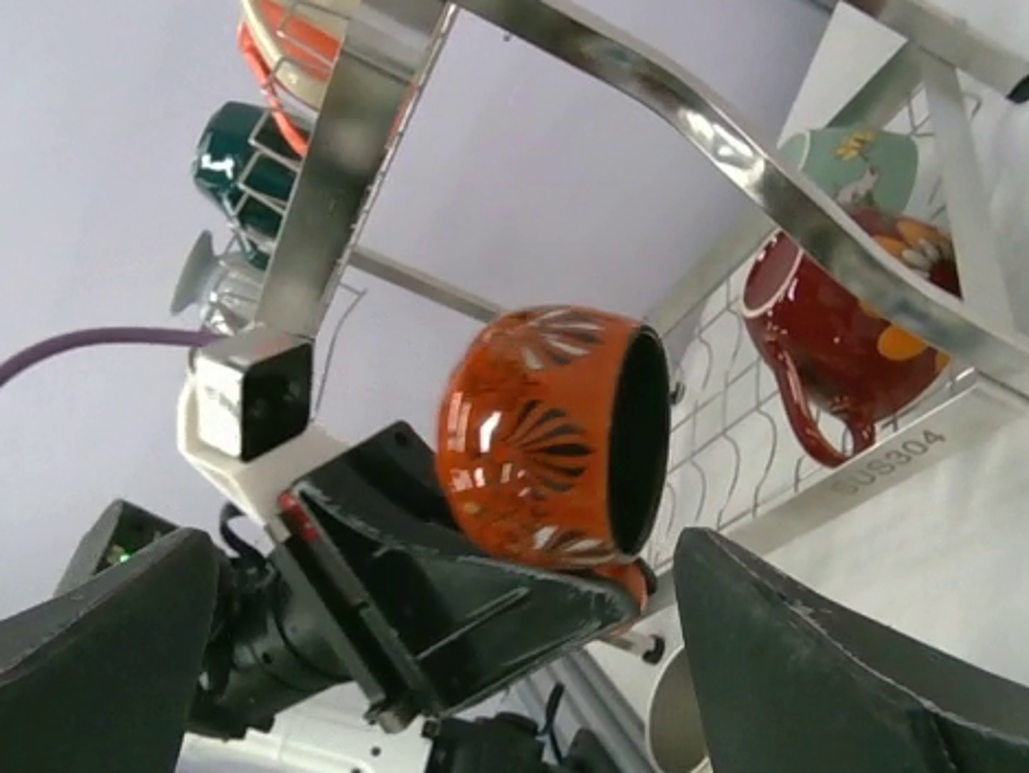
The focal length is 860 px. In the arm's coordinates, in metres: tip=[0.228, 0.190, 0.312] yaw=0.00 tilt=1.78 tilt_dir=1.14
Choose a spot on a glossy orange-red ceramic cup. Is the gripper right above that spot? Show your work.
Glossy orange-red ceramic cup: pixel (556, 411)
Spot straight below the gripper: right of the image
Offset right in the image ≈ 0.003 m
Offset up in the image ≈ 0.090 m
Image right, in the arm's axes = (cos(yaw), sin(yaw)) = (cos(0.00), sin(0.00)) = (1.000, 0.000)
Image up, in the arm's axes = (-sin(yaw), cos(yaw)) = (0.000, 1.000)
Move = offset right × image right + offset up × image up = 0.003 × (1.000, 0.000) + 0.090 × (0.000, 1.000) = (0.003, 0.090) m
Goal = tip + move = (0.228, 0.190) + (0.003, 0.090) = (0.231, 0.280) m
Length of the move = √(0.003² + 0.090²) = 0.090 m
Lined up (within 0.02 m)? 0.090 ≥ 0.02, so no
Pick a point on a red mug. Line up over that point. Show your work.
Red mug: pixel (839, 356)
Spot straight below the gripper: right of the image
Offset right in the image ≈ 0.037 m (measured parallel to the ground, though from here the point appears left of the landing spot)
Offset up in the image ≈ 0.276 m
Image right, in the arm's axes = (cos(yaw), sin(yaw)) = (cos(0.00), sin(0.00)) = (1.000, 0.000)
Image up, in the arm's axes = (-sin(yaw), cos(yaw)) = (0.000, 1.000)
Move = offset right × image right + offset up × image up = 0.037 × (1.000, 0.000) + 0.276 × (0.000, 1.000) = (0.037, 0.276) m
Goal = tip + move = (0.228, 0.190) + (0.037, 0.276) = (0.265, 0.466) m
Length of the move = √(0.037² + 0.276²) = 0.278 m
Lined up already (within 0.02 m)? 0.278 ≥ 0.02, so no
